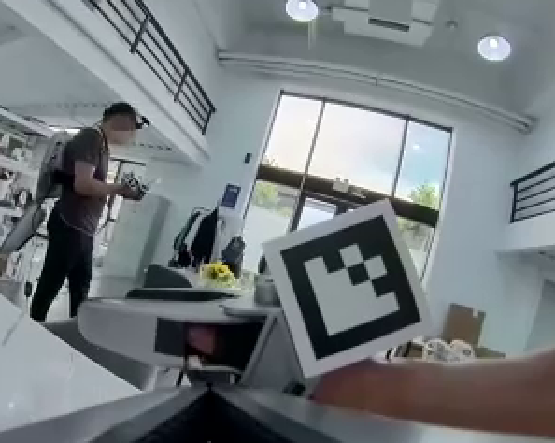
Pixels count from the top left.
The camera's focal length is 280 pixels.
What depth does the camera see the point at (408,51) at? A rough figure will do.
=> 502 centimeters
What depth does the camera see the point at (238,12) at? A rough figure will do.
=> 512 centimeters
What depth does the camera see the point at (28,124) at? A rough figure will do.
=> 188 centimeters
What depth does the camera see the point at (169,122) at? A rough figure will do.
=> 399 centimeters
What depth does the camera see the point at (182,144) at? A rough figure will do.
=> 456 centimeters
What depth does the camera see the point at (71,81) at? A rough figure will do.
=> 297 centimeters
